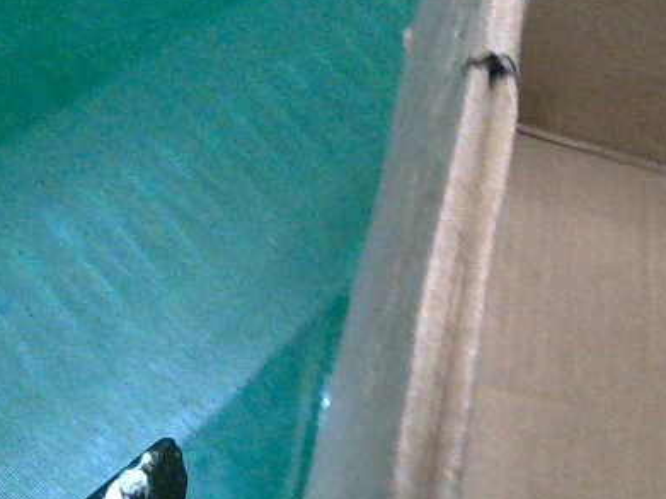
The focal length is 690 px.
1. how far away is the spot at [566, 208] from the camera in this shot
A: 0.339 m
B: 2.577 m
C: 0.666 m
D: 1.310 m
A
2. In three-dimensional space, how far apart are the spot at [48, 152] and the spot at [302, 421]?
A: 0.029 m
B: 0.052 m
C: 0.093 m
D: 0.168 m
D
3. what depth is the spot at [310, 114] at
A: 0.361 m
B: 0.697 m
A
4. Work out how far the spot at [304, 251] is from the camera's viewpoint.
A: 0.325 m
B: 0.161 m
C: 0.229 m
A
